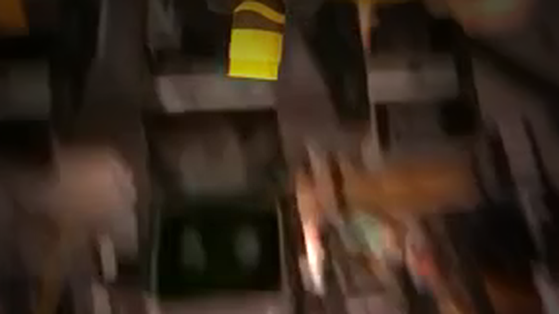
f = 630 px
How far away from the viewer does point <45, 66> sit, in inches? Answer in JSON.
{"estimate_in": 8.2}
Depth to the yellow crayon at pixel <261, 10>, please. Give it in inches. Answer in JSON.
{"estimate_in": 3.9}
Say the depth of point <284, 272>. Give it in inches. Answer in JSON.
{"estimate_in": 8.3}
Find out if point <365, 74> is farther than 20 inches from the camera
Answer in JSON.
{"estimate": false}
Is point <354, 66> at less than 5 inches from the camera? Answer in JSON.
{"estimate": false}
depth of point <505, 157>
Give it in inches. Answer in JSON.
{"estimate_in": 68.3}
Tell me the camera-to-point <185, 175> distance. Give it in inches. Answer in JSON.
{"estimate_in": 8.7}
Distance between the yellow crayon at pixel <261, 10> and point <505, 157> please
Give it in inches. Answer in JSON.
{"estimate_in": 69.0}
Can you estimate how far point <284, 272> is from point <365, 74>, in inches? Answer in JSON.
{"estimate_in": 2.8}
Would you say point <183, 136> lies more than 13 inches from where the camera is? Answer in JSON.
{"estimate": false}
